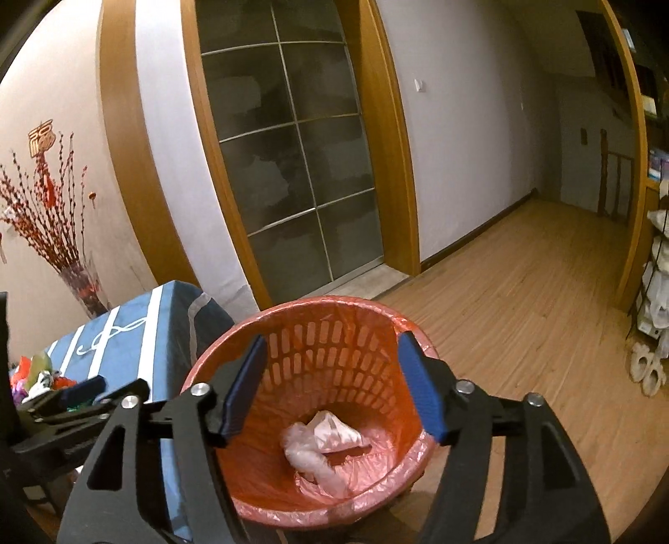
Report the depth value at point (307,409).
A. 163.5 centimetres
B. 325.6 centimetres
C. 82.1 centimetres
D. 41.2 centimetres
D

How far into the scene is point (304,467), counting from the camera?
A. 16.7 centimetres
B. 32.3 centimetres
B

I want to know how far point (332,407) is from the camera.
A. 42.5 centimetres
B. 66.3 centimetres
A

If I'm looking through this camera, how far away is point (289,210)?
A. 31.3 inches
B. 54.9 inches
B

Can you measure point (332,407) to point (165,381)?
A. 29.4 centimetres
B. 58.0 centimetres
A

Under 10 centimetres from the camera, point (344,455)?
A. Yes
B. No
B

